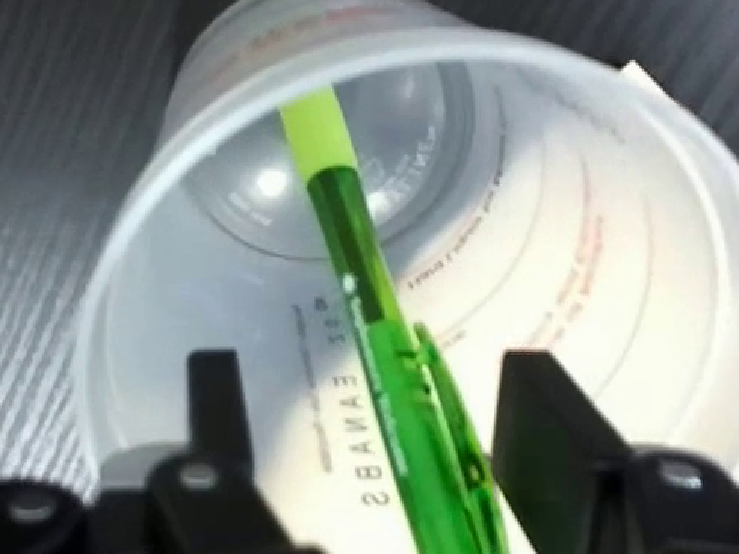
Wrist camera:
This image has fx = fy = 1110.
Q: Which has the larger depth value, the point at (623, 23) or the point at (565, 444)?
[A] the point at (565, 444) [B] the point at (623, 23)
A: B
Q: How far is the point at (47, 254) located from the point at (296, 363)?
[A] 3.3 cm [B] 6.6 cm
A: B
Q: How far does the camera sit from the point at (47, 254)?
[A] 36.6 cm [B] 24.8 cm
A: B
